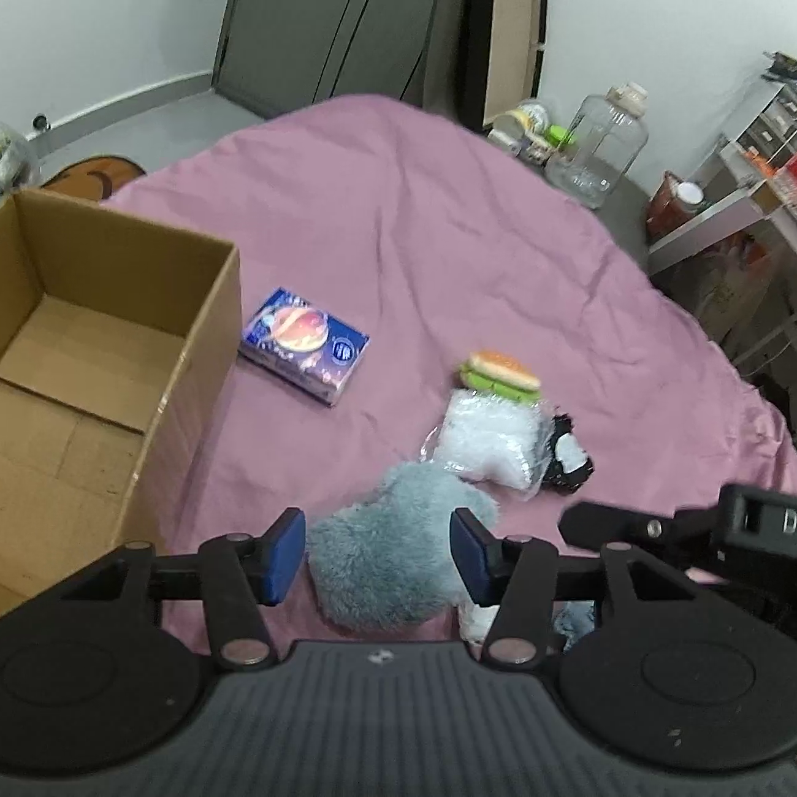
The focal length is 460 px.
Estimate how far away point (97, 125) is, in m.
0.96
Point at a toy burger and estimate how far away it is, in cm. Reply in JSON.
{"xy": [501, 374], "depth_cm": 30.9}
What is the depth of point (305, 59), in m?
1.03
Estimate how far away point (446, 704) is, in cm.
4.9
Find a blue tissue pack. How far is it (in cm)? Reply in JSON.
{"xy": [303, 347], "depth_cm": 27.8}
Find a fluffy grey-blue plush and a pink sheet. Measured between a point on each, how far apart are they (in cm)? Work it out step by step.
Fluffy grey-blue plush: at (385, 552), depth ≈ 18.7 cm
Pink sheet: at (446, 215), depth ≈ 41.5 cm
Difference across the image ≈ 25.8 cm
Depth difference = 41.5 − 18.7 = 22.8 cm
Distance = √(difference across the image² + depth difference²) = √(25.8² + 22.8²) = 34.4 cm
